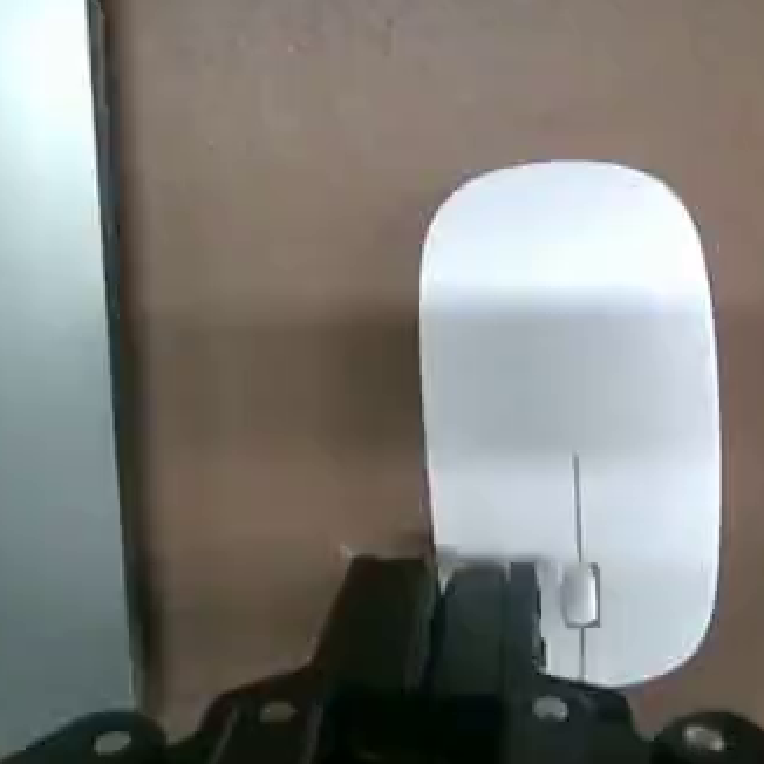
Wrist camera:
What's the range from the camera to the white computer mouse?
181 mm
